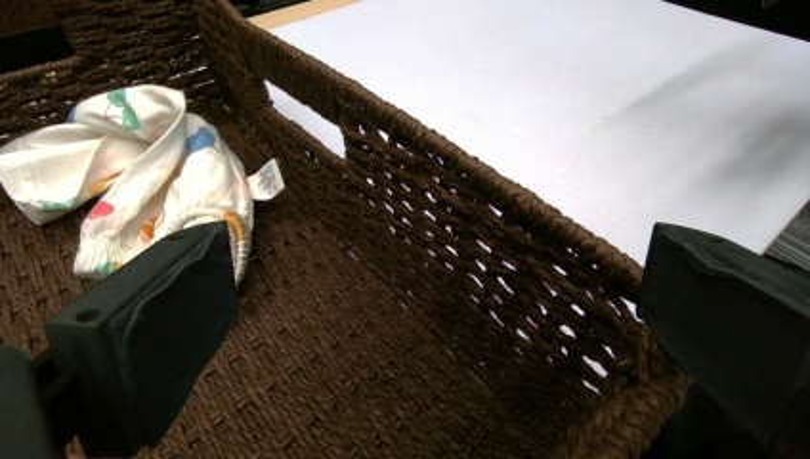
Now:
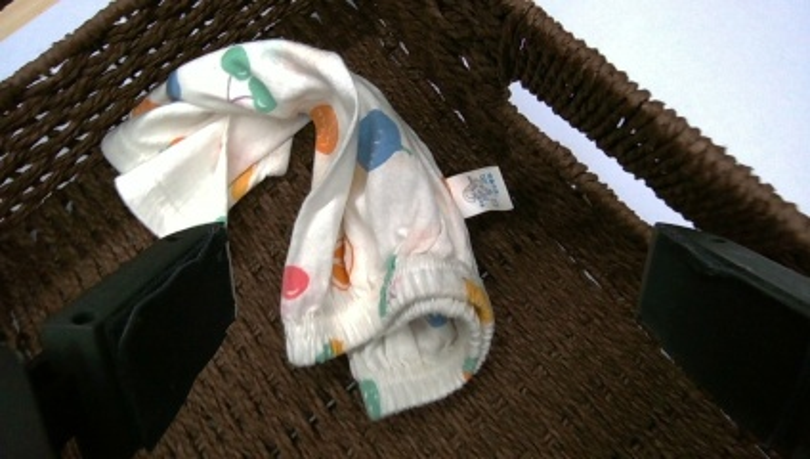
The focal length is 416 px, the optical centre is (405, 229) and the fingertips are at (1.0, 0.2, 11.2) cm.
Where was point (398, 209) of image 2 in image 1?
[199, 179]
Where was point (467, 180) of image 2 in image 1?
[260, 176]
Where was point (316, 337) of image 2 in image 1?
[103, 253]
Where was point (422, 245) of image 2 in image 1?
[210, 200]
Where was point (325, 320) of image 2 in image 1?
[118, 247]
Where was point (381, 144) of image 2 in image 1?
[198, 142]
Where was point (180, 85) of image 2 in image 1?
[76, 111]
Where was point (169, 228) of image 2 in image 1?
[23, 196]
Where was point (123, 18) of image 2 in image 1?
[53, 72]
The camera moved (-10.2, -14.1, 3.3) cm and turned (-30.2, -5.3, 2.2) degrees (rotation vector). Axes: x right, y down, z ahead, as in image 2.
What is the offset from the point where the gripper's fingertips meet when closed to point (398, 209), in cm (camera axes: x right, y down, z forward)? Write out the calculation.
Match in image 1: (199, 179)
Lens distortion: small
With the camera's turn undone = (199, 179) rotated by (30.2, 5.3, -2.2) degrees = (198, -66)
Disparity in y = -66 − 209 = -275 px
Pixels from centre = -66 − 229 = -295 px
Depth = (focal length × move down − pixels from centre × move ahead) ÷ disparity = (416 × (-14.1) − (-295) × 3.3) ÷ (-275) = (-5865.6 − (-973.5)) ÷ (-275) = -4892.1 ÷ (-275) = 17.8 cm
Right of the camera = (x − centre x) × depth ÷ focal length = (398 − 405) × 17.8 ÷ 416 = -0.3 cm
Down from the camera = (y − centre y) × depth ÷ focal length = (209 − 229) × 17.8 ÷ 416 = -0.9 cm
Offset = (right, down, depth) − fingertips = (-0.3, -0.9, 17.8) − (1.0, 0.2, 11.2) = (-1.3, -1.1, 6.6) cm
Between the fingers? no
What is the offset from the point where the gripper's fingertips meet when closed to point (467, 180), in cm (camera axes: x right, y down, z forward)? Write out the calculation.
Match in image 1: (260, 176)
Lens distortion: small
With the camera's turn undone = (260, 176) rotated by (30.2, 5.3, -2.2) degrees = (267, -76)
Disparity in y = -76 − 180 = -256 px
Pixels from centre = -76 − 229 = -305 px
Depth = (focal length × move down − pixels from centre × move ahead) ÷ disparity = (416 × (-14.1) − (-305) × 3.3) ÷ (-256) = (-5865.6 − (-1006.5)) ÷ (-256) = -4859.1 ÷ (-256) = 19.0 cm
Right of the camera = (x − centre x) × depth ÷ focal length = (467 − 405) × 19.0 ÷ 416 = 2.8 cm
Down from the camera = (y − centre y) × depth ÷ focal length = (180 − 229) × 19.0 ÷ 416 = -2.2 cm
Offset = (right, down, depth) − fingertips = (2.8, -2.2, 19.0) − (1.0, 0.2, 11.2) = (1.8, -2.4, 7.8) cm
Between the fingers? no
